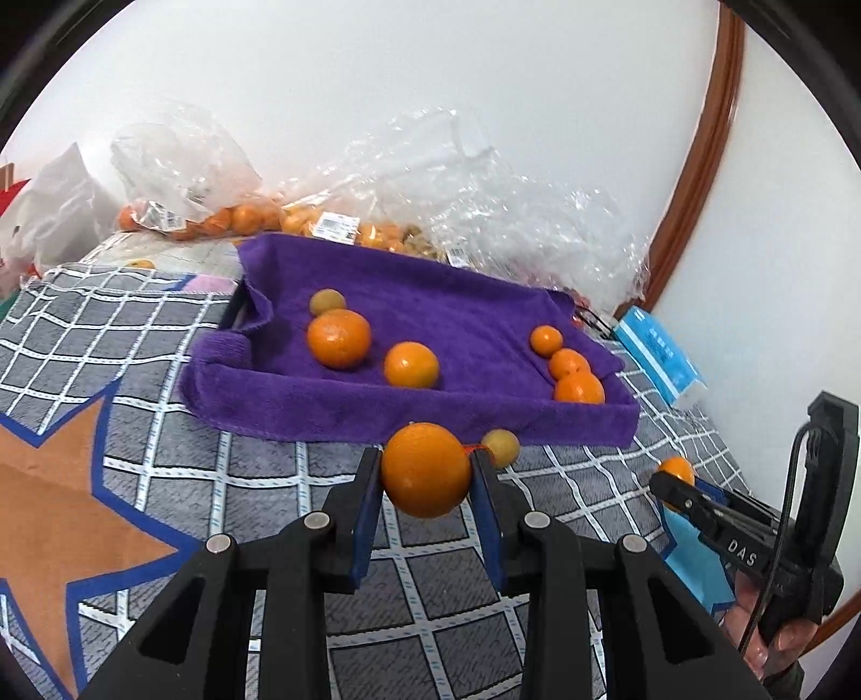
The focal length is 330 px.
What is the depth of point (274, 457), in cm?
15.0
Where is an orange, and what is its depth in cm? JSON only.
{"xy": [425, 472], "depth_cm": 10.0}
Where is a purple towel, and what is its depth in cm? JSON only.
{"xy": [255, 380], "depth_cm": 13.9}
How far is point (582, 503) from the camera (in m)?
0.192
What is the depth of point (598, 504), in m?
0.195
